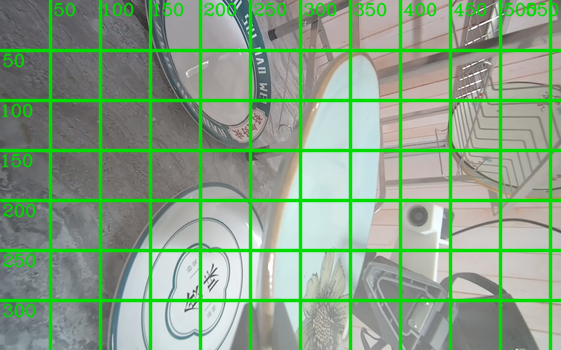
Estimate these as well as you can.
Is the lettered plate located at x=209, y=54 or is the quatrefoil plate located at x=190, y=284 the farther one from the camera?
the lettered plate
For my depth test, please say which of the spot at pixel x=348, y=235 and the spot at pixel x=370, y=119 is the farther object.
the spot at pixel x=348, y=235
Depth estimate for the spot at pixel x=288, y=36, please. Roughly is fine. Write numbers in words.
forty-nine centimetres
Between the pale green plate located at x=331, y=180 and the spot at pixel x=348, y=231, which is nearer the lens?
the pale green plate located at x=331, y=180
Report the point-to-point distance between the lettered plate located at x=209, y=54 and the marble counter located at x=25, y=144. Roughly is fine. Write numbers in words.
nineteen centimetres
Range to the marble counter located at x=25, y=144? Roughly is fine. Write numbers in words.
thirteen centimetres
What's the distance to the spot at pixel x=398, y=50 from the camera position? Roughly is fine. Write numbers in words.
sixty centimetres
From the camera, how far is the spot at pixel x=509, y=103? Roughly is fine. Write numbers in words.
forty-two centimetres
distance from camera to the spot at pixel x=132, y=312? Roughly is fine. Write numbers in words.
sixteen centimetres
